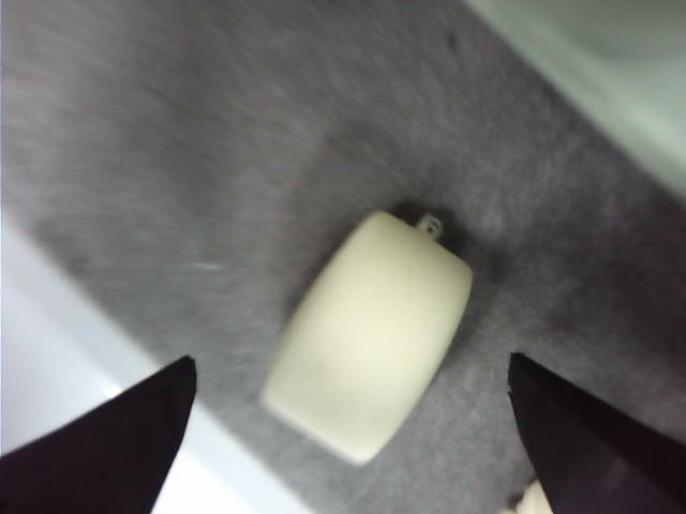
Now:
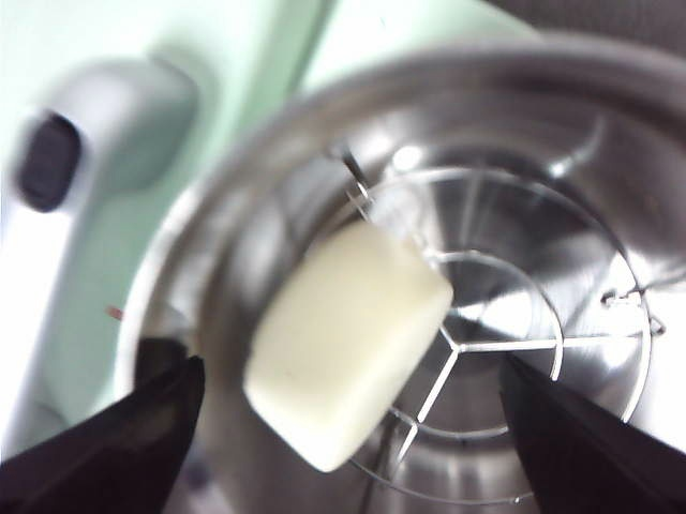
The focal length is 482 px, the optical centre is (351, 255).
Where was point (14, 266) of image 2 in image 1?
out of view
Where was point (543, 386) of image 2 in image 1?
on the gripper
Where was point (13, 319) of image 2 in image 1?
out of view
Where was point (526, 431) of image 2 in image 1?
on the gripper
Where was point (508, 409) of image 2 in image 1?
on the gripper
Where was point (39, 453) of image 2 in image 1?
on the gripper
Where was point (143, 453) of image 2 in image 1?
on the gripper
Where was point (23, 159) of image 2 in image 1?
out of view
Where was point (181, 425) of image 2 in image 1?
on the gripper
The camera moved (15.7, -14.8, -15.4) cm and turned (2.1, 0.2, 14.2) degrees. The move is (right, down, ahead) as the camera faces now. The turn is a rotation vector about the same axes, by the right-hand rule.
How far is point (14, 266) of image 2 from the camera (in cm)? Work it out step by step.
Same point in image 1: out of view, so can't triangulate
Estimated depth ≈ 12.0 cm
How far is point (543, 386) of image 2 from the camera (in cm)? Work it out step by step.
Same point in image 1: it moves with the camera, so can't triangulate
Estimated depth ≈ 10.1 cm
